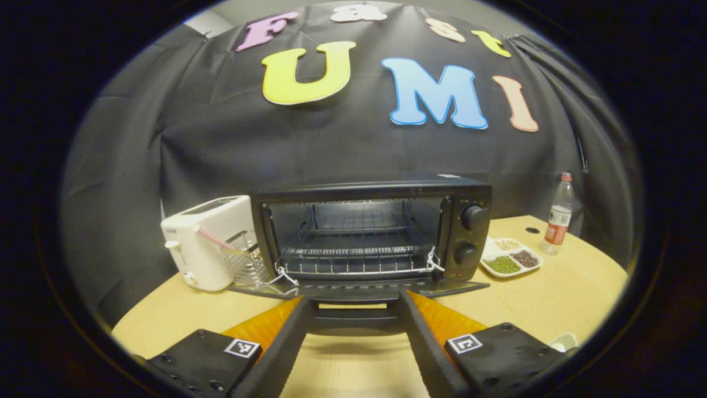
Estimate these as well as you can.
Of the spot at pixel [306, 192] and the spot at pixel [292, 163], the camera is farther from the spot at pixel [292, 163].
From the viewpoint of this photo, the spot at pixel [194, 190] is 0.578 m away.
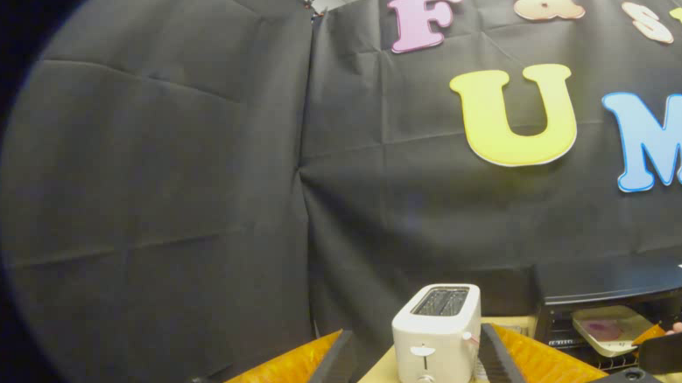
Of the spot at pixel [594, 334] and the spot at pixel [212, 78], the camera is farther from the spot at pixel [212, 78].
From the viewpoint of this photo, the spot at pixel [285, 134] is 0.870 m away.
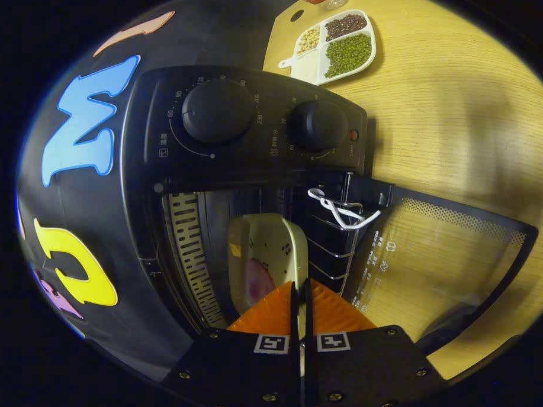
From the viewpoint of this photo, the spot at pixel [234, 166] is 0.100 m away.
